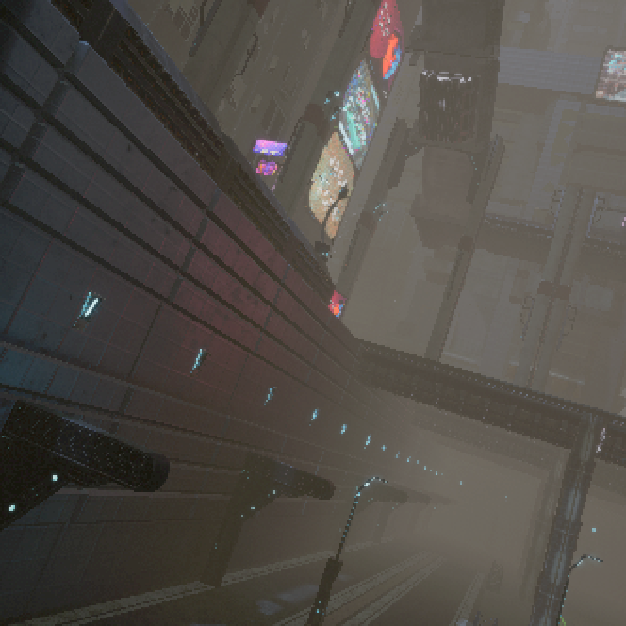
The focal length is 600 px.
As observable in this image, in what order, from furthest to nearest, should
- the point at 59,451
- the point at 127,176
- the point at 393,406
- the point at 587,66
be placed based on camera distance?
1. the point at 587,66
2. the point at 393,406
3. the point at 127,176
4. the point at 59,451

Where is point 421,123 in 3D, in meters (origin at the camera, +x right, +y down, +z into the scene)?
(7.75, -13.42, 41.57)

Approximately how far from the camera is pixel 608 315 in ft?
171

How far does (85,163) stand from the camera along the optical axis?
1290 centimetres

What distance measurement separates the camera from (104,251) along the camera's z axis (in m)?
14.1

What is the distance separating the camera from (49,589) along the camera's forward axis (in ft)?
52.5

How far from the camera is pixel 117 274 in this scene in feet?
49.0

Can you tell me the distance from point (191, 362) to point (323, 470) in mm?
16634

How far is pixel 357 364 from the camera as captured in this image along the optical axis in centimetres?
3416

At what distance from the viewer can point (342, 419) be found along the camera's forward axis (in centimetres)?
3496

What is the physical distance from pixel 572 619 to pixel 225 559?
42.3 m

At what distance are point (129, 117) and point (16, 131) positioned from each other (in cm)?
289

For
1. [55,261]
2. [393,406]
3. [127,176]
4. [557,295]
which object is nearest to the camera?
[55,261]

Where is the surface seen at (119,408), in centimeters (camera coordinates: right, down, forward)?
(-499, 246, 1634)

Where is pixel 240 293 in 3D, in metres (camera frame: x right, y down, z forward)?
(-2.33, -0.69, 20.16)

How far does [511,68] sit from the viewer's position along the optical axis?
222 feet

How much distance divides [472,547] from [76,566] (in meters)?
70.3

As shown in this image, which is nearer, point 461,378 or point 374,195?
point 461,378

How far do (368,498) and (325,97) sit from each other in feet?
82.3

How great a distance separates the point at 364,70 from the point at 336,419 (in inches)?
1205

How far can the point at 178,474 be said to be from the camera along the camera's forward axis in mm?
19696

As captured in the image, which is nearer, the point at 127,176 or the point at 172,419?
the point at 127,176
